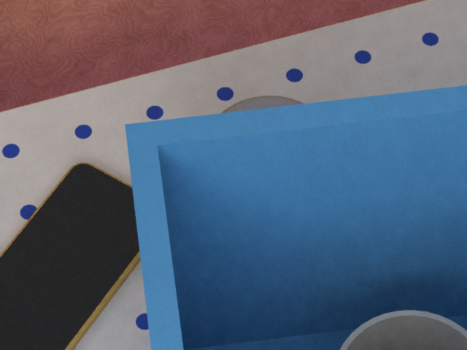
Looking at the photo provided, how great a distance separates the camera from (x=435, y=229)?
839 mm

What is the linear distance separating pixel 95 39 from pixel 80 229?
0.281m

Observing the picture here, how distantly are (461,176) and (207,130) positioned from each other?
140 millimetres

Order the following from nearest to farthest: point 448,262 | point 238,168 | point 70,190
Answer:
point 238,168, point 448,262, point 70,190

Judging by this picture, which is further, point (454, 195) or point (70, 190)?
point (70, 190)

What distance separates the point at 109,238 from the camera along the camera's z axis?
37.58 inches

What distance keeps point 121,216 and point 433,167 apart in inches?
9.64

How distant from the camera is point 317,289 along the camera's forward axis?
34.59 inches

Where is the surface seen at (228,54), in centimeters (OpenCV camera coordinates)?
(-0.3, -7.9, 103.7)

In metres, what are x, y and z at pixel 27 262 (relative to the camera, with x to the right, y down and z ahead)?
(-0.123, 0.052, 0.946)

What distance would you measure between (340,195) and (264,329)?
0.143m

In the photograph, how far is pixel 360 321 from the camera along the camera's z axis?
0.920m

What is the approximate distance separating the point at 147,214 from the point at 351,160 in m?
0.112

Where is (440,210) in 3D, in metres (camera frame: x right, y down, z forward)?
(0.107, 0.018, 0.823)

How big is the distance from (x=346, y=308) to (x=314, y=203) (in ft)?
0.402

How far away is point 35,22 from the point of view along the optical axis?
3.822 ft

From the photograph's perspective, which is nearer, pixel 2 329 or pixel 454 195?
pixel 454 195

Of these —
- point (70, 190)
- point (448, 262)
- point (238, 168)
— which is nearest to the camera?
point (238, 168)

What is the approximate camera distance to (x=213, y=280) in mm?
854

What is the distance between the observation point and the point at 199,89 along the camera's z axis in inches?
40.24

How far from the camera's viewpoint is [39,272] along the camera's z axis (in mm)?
942

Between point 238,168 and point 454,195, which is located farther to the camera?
point 454,195

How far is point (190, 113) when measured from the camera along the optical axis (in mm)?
1012
